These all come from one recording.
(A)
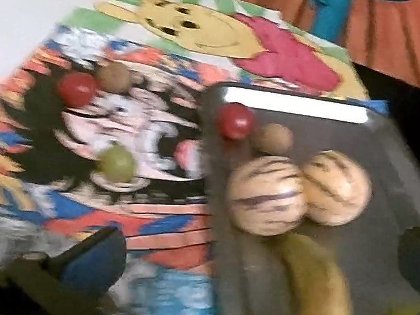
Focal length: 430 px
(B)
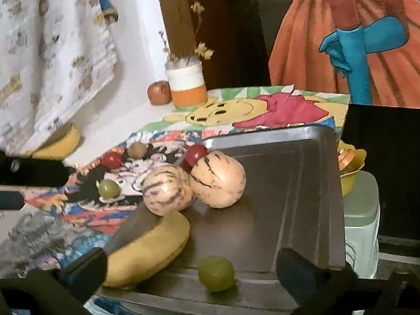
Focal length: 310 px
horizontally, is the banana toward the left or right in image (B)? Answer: left
